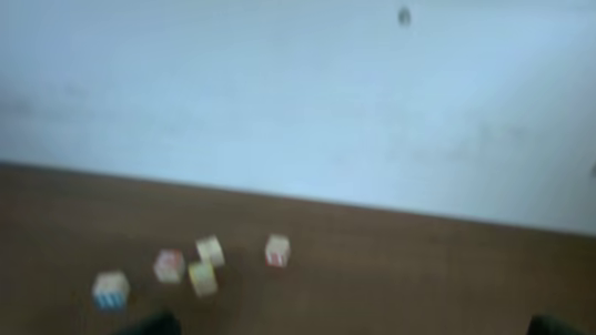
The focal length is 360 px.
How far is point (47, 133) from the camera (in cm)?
66.6
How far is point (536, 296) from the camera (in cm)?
55.4
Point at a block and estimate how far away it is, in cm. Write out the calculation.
Pixel: (111, 287)
Endpoints: (110, 272), (110, 308)
Size in the image = 308 - 272 = 36 px
True size ≈ 4.9 cm
Depth = focal length × true size / size in the image = 360 × 4.9 / 36 = 49.0 cm
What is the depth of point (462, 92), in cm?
52.7
